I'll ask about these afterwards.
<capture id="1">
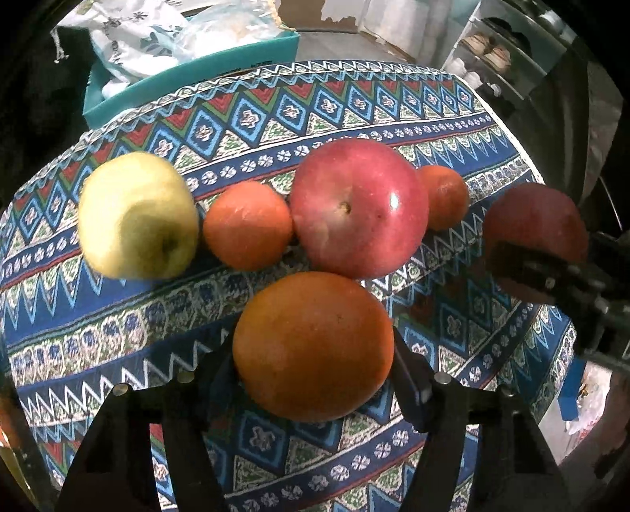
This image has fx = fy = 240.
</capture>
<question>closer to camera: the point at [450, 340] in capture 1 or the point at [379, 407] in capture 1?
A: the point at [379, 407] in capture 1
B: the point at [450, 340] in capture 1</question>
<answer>A: the point at [379, 407] in capture 1</answer>
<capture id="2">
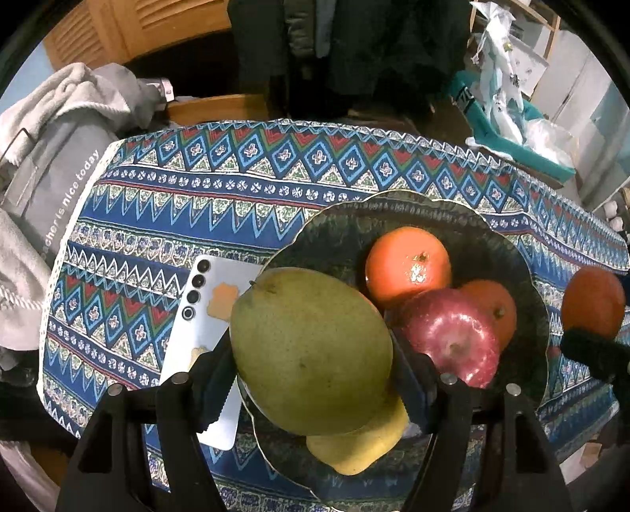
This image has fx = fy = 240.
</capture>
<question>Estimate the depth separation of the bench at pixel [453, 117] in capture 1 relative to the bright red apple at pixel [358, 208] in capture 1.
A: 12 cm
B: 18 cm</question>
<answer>A: 12 cm</answer>
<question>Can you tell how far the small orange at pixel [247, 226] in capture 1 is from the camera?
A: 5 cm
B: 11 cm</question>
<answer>B: 11 cm</answer>
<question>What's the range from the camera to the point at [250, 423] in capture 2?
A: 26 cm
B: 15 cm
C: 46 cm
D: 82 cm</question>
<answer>B: 15 cm</answer>
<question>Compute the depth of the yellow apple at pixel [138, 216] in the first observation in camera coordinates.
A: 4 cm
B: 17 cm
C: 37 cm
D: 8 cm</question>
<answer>D: 8 cm</answer>
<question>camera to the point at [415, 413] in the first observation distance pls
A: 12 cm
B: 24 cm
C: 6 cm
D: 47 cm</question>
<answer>C: 6 cm</answer>
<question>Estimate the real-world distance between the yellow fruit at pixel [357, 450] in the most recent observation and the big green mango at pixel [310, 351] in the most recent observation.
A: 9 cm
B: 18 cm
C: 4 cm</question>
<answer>A: 9 cm</answer>
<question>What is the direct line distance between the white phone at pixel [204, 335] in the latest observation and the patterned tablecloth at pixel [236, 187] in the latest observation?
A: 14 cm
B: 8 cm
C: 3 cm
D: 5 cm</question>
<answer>A: 14 cm</answer>
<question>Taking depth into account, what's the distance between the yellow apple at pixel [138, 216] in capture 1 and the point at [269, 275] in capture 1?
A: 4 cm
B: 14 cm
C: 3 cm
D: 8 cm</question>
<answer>D: 8 cm</answer>
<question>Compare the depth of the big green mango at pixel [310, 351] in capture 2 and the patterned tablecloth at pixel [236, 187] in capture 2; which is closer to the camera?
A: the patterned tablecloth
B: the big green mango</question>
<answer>B: the big green mango</answer>
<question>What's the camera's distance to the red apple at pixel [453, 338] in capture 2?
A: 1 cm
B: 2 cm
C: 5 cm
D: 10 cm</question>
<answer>D: 10 cm</answer>
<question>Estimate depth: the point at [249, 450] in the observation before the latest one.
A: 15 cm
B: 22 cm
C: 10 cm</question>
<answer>C: 10 cm</answer>
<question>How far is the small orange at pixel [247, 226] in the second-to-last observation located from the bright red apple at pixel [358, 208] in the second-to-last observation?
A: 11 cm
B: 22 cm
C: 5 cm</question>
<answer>C: 5 cm</answer>
